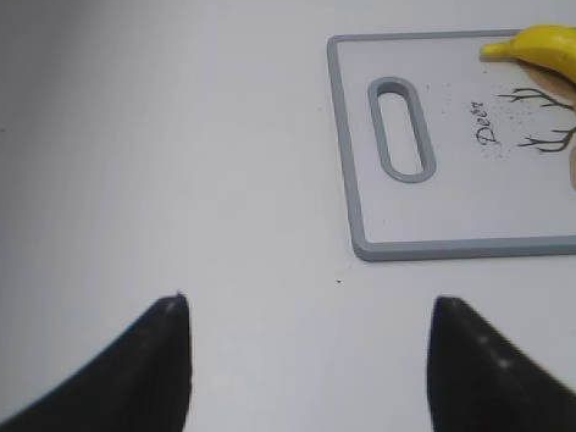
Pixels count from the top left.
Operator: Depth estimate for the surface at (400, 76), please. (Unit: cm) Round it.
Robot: 49 centimetres
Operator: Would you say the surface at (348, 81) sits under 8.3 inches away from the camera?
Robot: no
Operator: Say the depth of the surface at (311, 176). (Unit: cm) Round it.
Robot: 43 centimetres
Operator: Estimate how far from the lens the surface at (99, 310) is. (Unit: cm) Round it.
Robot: 37 centimetres
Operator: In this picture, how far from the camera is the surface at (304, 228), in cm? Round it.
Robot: 41 centimetres
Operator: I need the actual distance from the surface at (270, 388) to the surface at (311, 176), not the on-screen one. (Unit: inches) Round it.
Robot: 6 inches
